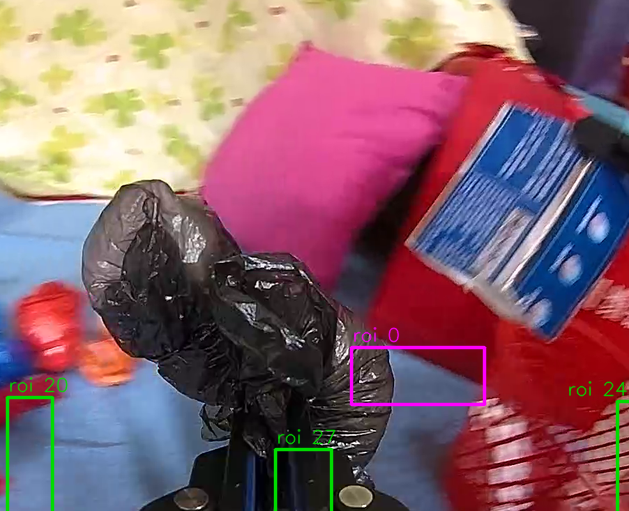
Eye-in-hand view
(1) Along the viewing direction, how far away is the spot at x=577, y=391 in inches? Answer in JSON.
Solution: {"value_in": 13.9}
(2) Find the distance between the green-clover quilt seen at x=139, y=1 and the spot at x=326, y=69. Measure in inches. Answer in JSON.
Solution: {"value_in": 20.8}
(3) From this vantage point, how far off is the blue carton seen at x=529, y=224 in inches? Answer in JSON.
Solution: {"value_in": 6.3}
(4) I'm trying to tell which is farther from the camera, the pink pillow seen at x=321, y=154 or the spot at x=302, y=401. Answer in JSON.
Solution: {"value": "pink pillow seen at x=321, y=154"}
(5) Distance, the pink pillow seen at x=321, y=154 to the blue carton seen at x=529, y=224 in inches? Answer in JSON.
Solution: {"value_in": 15.6}
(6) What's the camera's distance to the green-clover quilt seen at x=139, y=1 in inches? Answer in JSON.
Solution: {"value_in": 31.5}
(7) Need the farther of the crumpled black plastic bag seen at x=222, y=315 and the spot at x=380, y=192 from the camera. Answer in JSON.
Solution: {"value": "spot at x=380, y=192"}
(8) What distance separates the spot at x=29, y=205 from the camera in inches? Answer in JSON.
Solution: {"value_in": 23.0}
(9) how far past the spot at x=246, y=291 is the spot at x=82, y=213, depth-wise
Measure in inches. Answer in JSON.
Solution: {"value_in": 20.0}
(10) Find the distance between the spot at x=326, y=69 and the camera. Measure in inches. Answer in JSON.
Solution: {"value_in": 25.2}
